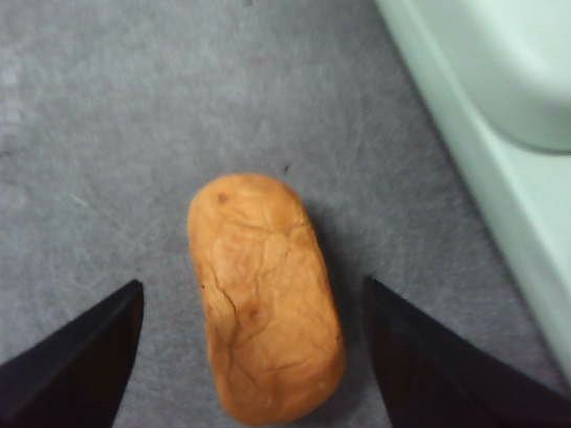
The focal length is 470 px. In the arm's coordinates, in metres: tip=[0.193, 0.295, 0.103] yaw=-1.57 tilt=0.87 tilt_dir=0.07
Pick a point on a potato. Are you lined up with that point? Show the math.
Potato: at (276, 350)
Going straight down, the gripper lands at: (261, 321)
Gap right in the picture: about 0.005 m
Gap up in the picture: about -0.009 m
Picture right, in the arm's axes = (cos(yaw), sin(yaw)) = (cos(-1.57), sin(-1.57)) = (0.001, -1.000)
Picture up, in the arm's axes = (-sin(yaw), cos(yaw)) = (1.000, 0.001)
Move = gap right * picture right + gap up * picture up = 0.005 * (0.001, -1.000) + (-0.009) * (1.000, 0.001) = (-0.009, -0.005) m
Goal = tip + move = (0.193, 0.295) + (-0.009, -0.005) = (0.184, 0.290) m
Distance to move = sqrt((-0.009)^2 + (-0.005)^2) = 0.010 m
Lined up (within 0.02 m)? 0.010 < 0.02, so yes
